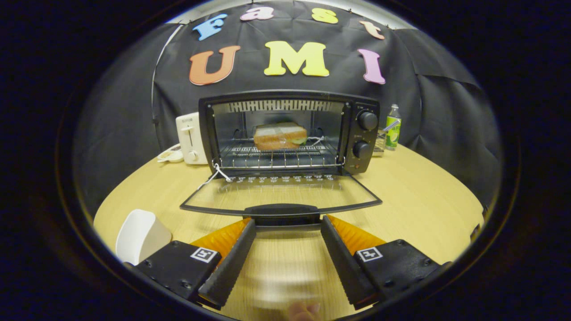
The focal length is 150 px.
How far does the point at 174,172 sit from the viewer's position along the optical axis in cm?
31.7

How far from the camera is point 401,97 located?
2.156 ft

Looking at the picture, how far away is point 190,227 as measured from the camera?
164 mm

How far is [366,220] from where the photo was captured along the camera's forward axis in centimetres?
18.5

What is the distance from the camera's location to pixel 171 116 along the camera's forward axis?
59.2cm

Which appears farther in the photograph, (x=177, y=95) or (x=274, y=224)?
(x=177, y=95)

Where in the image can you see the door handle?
(282, 210)

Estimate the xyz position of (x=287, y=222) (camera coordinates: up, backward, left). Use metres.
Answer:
(-0.070, -0.149, 0.002)

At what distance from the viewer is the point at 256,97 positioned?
0.208 m

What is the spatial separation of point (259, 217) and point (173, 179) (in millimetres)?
300

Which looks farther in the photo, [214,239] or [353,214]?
[353,214]

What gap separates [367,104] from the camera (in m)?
0.217

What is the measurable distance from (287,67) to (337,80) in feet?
0.949

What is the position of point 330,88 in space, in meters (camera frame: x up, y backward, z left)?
(0.483, -0.663, -0.224)

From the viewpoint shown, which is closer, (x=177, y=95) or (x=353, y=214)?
(x=353, y=214)

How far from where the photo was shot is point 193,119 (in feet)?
0.955

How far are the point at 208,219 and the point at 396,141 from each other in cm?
66.7

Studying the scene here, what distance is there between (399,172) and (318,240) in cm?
33.4
